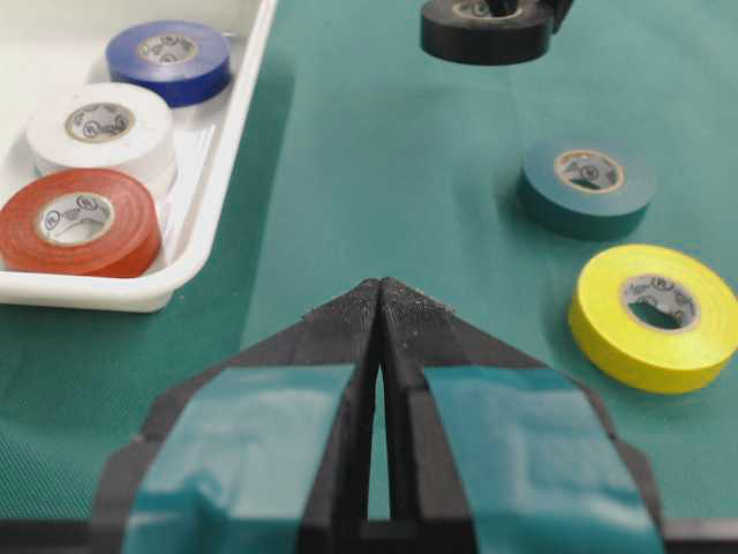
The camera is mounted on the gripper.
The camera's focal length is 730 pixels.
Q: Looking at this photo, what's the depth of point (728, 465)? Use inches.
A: 9.9 inches or so.
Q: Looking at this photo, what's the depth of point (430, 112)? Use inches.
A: 15.7 inches or so.
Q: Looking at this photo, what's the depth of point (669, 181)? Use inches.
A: 14.4 inches or so.
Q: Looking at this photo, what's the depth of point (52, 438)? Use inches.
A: 9.8 inches or so.
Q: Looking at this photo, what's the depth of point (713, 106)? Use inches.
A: 16.5 inches or so.
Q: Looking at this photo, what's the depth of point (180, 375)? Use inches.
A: 10.6 inches or so.
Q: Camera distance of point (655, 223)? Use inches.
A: 13.5 inches.
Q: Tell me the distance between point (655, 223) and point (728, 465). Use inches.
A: It's about 5.0 inches.
